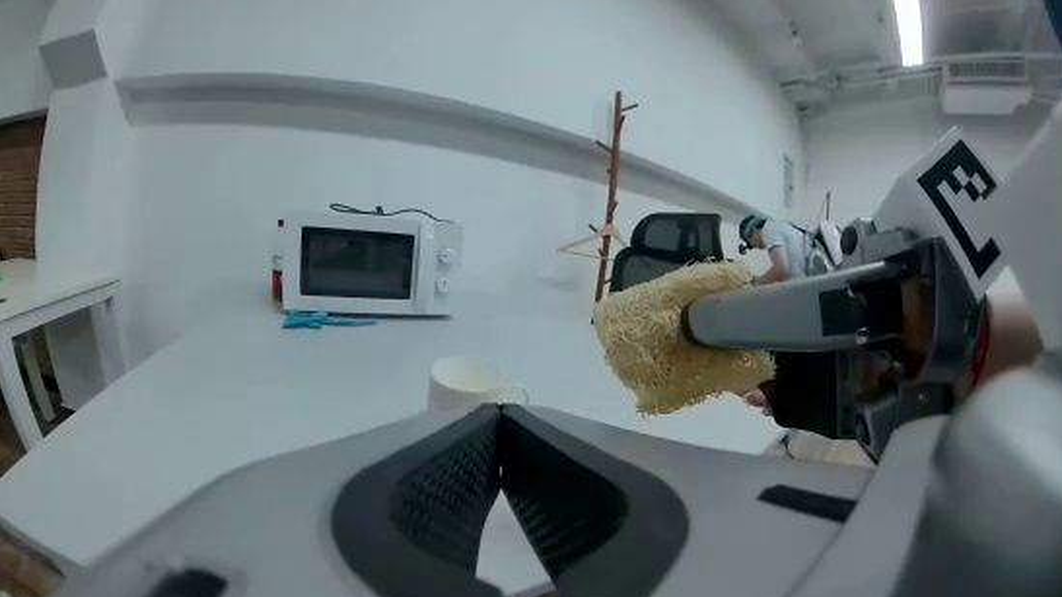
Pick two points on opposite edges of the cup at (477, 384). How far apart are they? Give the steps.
Actual span ≈ 8.6 cm
Edges: (428, 384), (512, 384)
Apparent span = 512 − 428 = 84 px
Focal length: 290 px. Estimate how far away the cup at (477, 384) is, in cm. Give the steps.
Distance = focal length × actual span ÷ apparent span = 290 × 8.6 ÷ 84 = 29.7 cm
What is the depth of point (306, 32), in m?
0.770
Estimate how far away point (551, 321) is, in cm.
82.4
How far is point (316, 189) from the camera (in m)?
0.983
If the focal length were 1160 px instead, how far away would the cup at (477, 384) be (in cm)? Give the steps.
Distance = focal length × actual span ÷ apparent span = 1160 × 8.6 ÷ 84 = 118.8 cm
